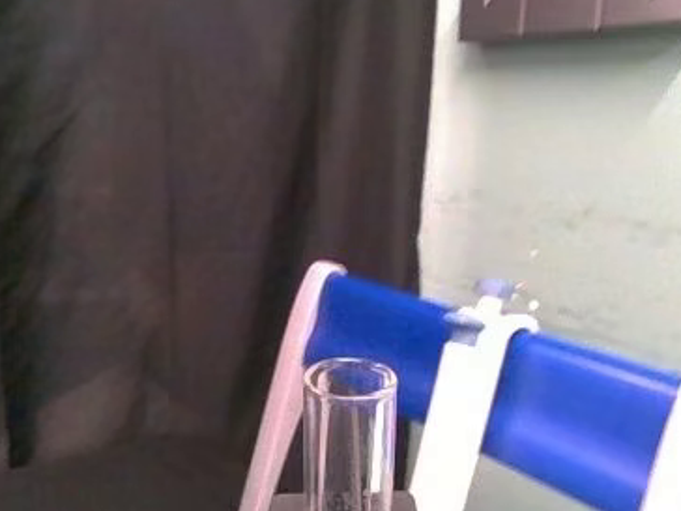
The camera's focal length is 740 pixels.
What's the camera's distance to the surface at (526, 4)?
30.5 inches.

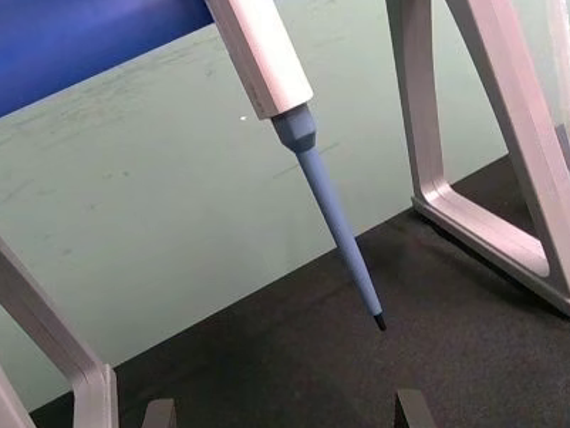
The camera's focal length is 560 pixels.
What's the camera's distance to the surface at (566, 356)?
11.2 inches.

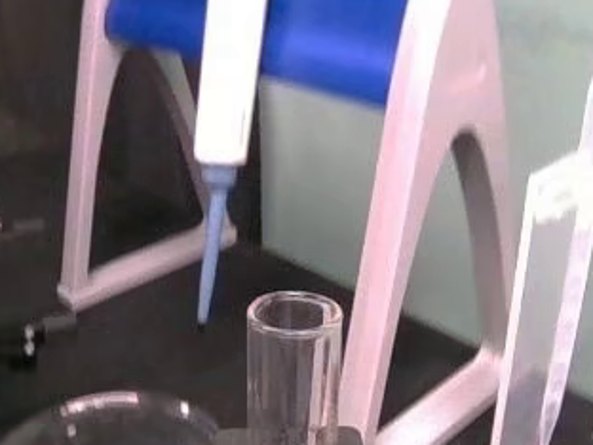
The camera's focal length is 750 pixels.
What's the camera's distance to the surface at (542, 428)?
15.1 inches.

